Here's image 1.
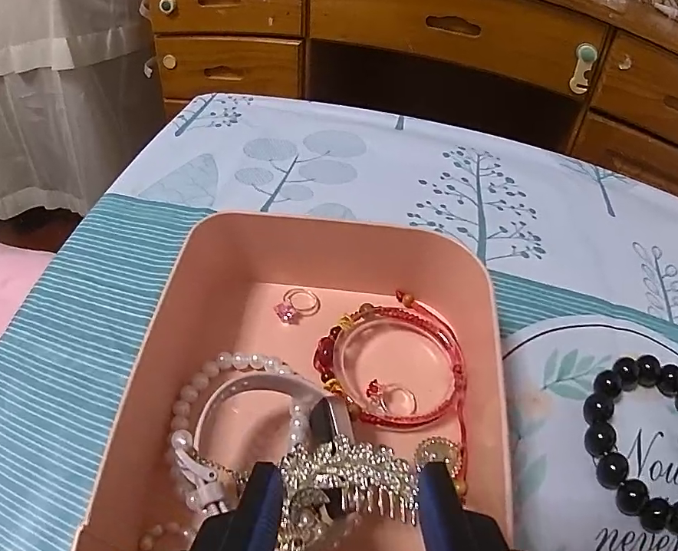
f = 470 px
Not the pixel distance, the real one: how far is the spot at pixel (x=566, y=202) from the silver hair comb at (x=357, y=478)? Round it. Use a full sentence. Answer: From the spot at pixel (x=566, y=202) to the silver hair comb at (x=357, y=478) it is 10 inches.
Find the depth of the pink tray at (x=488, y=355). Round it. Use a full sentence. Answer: Measured from the camera, the pink tray at (x=488, y=355) is 7 inches away.
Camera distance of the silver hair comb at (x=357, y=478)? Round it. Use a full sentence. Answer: In camera coordinates, the silver hair comb at (x=357, y=478) has a depth of 5 inches.
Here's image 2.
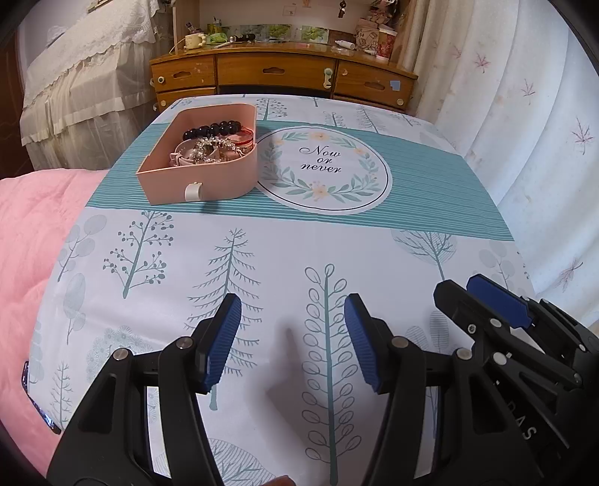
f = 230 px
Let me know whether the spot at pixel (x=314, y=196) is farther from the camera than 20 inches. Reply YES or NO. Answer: NO
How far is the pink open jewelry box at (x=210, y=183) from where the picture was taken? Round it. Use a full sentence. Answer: The camera is separated from the pink open jewelry box at (x=210, y=183) by 9 inches.
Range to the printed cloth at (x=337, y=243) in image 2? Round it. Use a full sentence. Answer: The printed cloth at (x=337, y=243) in image 2 is at a depth of 9 inches.
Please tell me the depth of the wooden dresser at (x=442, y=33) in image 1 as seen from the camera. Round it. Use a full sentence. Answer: Along the camera's viewing axis, the wooden dresser at (x=442, y=33) in image 1 is 28 inches out.
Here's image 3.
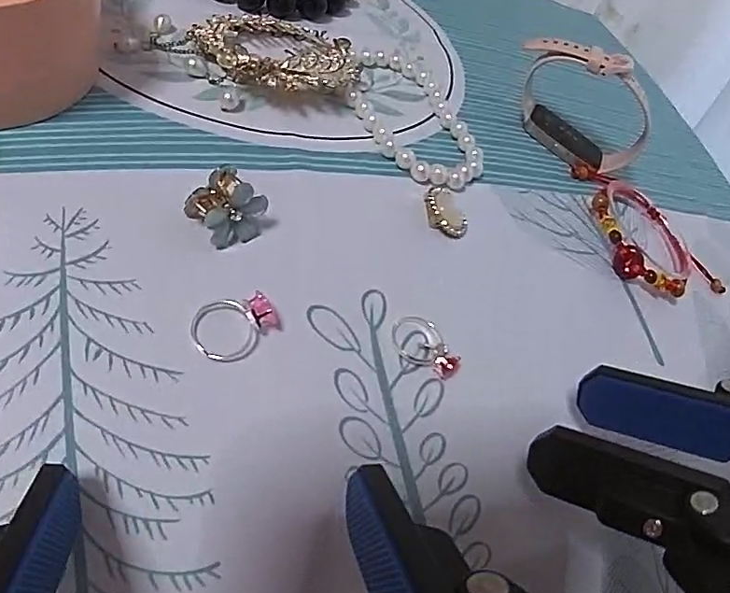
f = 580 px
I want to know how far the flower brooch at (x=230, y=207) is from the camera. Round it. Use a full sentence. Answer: The depth of the flower brooch at (x=230, y=207) is 6 inches.
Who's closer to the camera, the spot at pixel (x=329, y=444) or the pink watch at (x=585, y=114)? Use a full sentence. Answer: Between the spot at pixel (x=329, y=444) and the pink watch at (x=585, y=114), the one closer to the camera is the spot at pixel (x=329, y=444).
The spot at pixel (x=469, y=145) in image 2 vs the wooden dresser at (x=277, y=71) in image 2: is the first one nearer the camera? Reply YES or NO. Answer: YES
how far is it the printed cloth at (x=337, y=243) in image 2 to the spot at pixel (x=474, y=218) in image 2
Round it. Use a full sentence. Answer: Taking depth into account, the printed cloth at (x=337, y=243) in image 2 and the spot at pixel (x=474, y=218) in image 2 are 9 inches apart.
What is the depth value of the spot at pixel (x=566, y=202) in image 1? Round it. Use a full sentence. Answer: The spot at pixel (x=566, y=202) in image 1 is at a depth of 12 inches.
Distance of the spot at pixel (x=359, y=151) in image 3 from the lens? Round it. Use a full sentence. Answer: The spot at pixel (x=359, y=151) in image 3 has a depth from the camera of 8 inches.
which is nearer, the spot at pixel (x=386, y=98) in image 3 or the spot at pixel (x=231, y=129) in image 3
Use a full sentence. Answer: Between the spot at pixel (x=231, y=129) in image 3 and the spot at pixel (x=386, y=98) in image 3, the nearer to the camera turns out to be the spot at pixel (x=231, y=129) in image 3.
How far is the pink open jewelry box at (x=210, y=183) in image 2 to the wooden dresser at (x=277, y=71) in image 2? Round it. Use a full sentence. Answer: The actual distance between the pink open jewelry box at (x=210, y=183) in image 2 and the wooden dresser at (x=277, y=71) in image 2 is close to 32 inches.
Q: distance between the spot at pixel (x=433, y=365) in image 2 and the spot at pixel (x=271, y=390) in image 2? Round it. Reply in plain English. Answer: Straight-line distance, the spot at pixel (x=433, y=365) in image 2 to the spot at pixel (x=271, y=390) in image 2: 5 inches.
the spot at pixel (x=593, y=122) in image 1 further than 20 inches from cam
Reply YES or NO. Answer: YES
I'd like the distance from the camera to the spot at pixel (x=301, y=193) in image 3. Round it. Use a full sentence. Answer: The range from the camera to the spot at pixel (x=301, y=193) in image 3 is 7 inches.
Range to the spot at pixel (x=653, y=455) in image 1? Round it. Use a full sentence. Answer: The spot at pixel (x=653, y=455) in image 1 lies at roughly 7 inches from the camera.
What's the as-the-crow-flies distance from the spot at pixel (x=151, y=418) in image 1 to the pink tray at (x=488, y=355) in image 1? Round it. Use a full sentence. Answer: Going straight from the spot at pixel (x=151, y=418) in image 1 to the pink tray at (x=488, y=355) in image 1 covers 5 inches.
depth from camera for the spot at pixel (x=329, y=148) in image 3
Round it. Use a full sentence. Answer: The camera depth at the spot at pixel (x=329, y=148) in image 3 is 8 inches.
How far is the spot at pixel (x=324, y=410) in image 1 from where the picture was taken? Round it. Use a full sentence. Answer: The spot at pixel (x=324, y=410) in image 1 has a depth from the camera of 6 inches.
